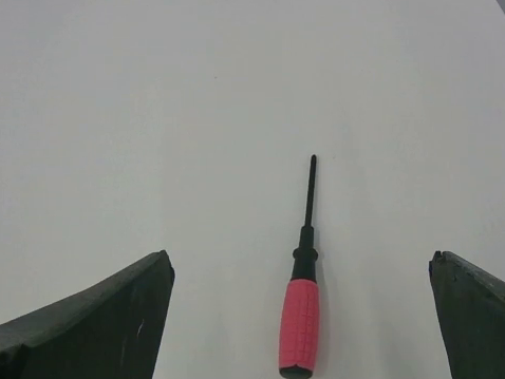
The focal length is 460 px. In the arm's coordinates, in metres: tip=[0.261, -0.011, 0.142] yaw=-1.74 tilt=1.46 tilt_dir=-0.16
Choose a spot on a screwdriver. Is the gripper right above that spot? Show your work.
Screwdriver: at (300, 319)
Going straight down, the gripper lands at: (328, 366)
Gap right in the image ≈ -0.014 m
Gap up in the image ≈ 0.021 m
Image right, in the arm's axes = (cos(yaw), sin(yaw)) = (cos(-1.74), sin(-1.74)) = (-0.168, -0.986)
Image up, in the arm's axes = (-sin(yaw), cos(yaw)) = (0.986, -0.168)
Move = gap right · image right + gap up · image up = -0.014 · (-0.168, -0.986) + 0.021 · (0.986, -0.168) = (0.023, 0.010) m
New position = tip + move = (0.261, -0.011) + (0.023, 0.010) = (0.284, -0.001) m
Length of the move = √(0.023² + 0.010²) = 0.025 m
Lined up (within 0.02 m)? 0.025 ≥ 0.02, so no
